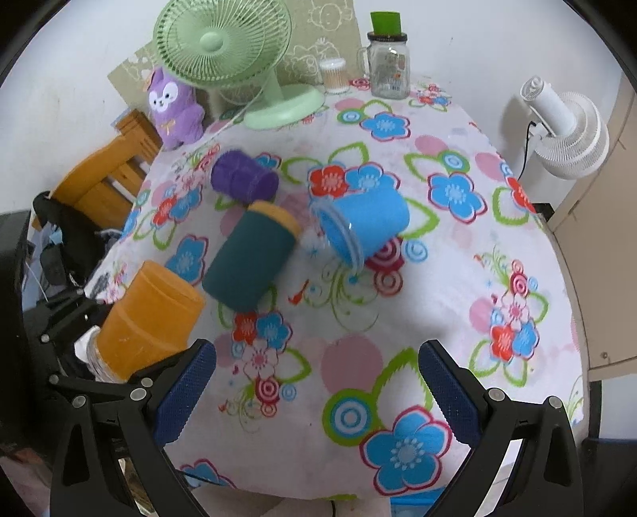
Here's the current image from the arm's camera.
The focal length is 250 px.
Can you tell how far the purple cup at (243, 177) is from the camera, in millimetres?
274 mm

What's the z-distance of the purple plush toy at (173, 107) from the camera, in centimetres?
37.1 cm

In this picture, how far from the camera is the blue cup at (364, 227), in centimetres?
20.1 cm

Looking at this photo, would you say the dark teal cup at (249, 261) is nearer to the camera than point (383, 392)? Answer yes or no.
no

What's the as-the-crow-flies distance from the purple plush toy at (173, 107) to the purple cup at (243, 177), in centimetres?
33.7 cm

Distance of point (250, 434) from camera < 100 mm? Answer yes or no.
no

